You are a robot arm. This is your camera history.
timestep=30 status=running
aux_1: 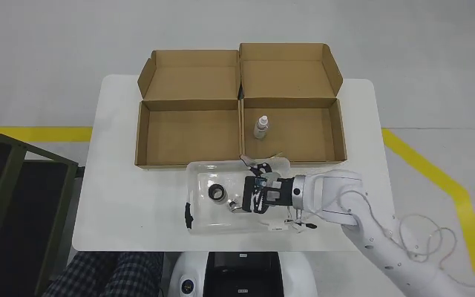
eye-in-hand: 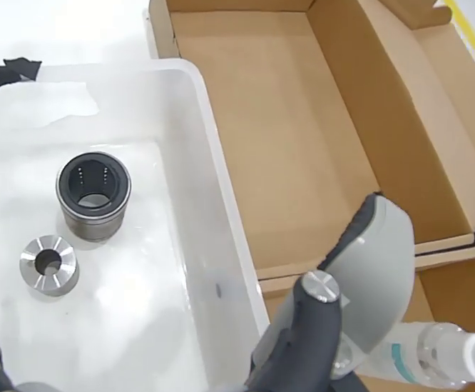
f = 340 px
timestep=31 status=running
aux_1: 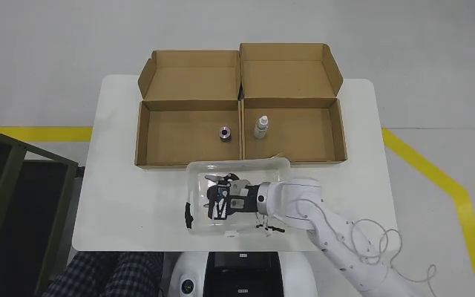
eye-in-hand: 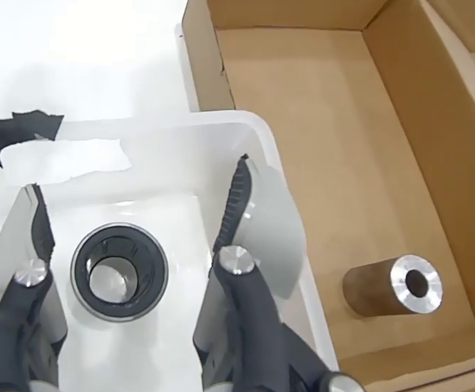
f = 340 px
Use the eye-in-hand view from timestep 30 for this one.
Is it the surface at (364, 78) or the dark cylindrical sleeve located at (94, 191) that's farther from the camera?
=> surface at (364, 78)
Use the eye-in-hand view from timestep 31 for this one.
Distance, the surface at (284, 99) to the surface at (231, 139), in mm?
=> 145
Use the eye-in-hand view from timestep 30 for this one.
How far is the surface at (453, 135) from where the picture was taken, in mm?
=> 462
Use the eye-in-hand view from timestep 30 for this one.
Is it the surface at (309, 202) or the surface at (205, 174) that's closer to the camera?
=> surface at (205, 174)
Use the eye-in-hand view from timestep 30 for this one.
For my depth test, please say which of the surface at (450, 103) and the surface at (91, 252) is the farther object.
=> surface at (450, 103)
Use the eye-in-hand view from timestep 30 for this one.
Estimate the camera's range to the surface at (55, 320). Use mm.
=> 236
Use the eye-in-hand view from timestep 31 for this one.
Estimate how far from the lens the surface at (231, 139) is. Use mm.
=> 208
